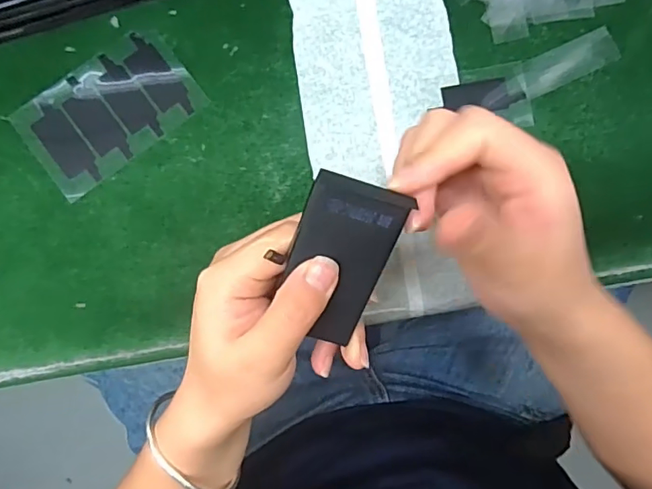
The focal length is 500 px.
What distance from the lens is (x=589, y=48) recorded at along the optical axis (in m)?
0.292

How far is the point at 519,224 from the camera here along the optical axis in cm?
19.6

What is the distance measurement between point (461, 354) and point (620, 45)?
314 millimetres

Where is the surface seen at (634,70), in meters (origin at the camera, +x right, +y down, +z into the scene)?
(0.180, -0.102, 0.294)

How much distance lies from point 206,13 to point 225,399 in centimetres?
21.4

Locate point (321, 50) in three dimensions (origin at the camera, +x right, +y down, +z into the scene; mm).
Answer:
(-3, -112, 291)

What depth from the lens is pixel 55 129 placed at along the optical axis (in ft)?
0.928

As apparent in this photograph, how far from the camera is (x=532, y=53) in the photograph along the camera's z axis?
293 millimetres

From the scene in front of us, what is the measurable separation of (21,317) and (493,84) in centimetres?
29.6

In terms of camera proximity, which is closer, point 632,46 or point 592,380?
point 592,380

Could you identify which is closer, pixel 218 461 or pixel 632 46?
pixel 218 461

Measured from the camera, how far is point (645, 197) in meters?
0.291

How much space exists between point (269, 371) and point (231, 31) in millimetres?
195

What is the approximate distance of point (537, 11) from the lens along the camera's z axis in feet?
0.965

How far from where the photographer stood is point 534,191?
0.637 feet

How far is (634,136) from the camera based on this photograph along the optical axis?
0.957ft

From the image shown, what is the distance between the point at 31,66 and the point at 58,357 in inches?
6.44

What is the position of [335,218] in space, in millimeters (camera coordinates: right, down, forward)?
(4, -10, 196)

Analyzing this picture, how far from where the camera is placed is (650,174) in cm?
29.2

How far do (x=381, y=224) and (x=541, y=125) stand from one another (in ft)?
0.496
